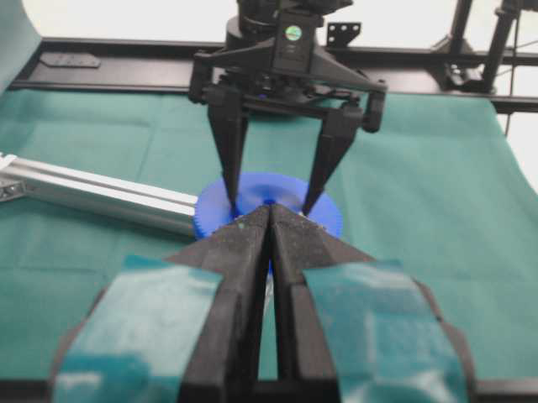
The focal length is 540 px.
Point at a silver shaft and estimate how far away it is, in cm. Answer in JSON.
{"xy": [152, 206], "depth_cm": 45.6}
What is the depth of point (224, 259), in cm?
7.9
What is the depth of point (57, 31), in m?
0.852
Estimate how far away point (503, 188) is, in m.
0.543
